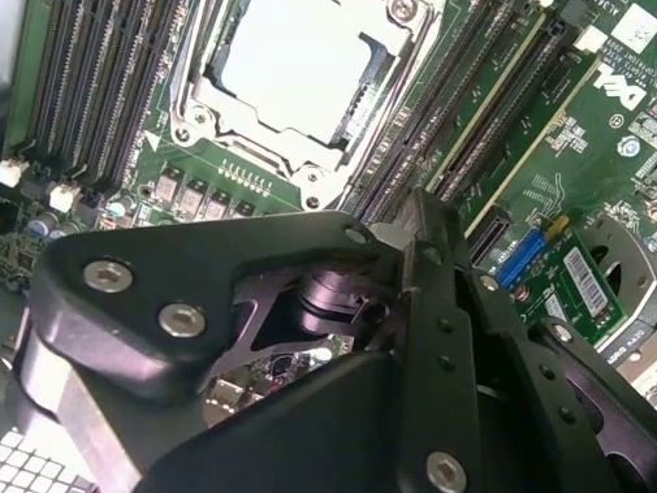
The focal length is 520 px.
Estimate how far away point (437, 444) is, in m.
0.069
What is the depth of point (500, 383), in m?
0.101
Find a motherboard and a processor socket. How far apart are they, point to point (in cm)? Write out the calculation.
Motherboard: at (601, 99), depth ≈ 18.6 cm
Processor socket: at (319, 38), depth ≈ 17.2 cm
Difference across the image ≈ 10.2 cm
Depth difference = 18.6 - 17.2 = 1.4 cm
Distance = √(difference across the image² + depth difference²) = √(10.2² + 1.4²) = 10.3 cm
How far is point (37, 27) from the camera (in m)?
0.179
